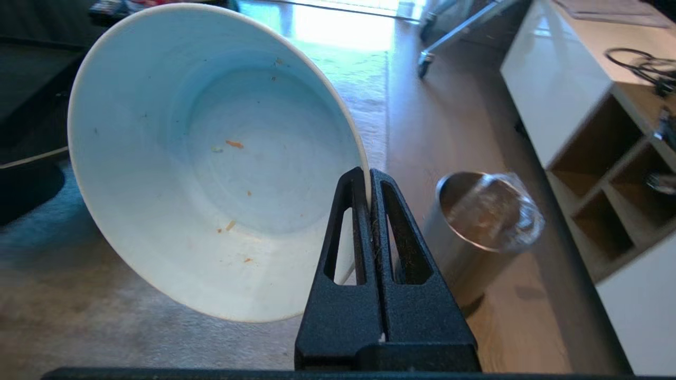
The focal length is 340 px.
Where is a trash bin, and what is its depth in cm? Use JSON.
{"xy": [484, 225], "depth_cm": 71.8}
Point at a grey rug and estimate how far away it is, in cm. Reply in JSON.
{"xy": [85, 315], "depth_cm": 74.0}
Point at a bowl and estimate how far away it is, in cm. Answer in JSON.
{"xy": [214, 141], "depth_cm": 17.2}
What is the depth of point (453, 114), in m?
1.356
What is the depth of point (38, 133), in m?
0.479
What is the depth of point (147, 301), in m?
0.769
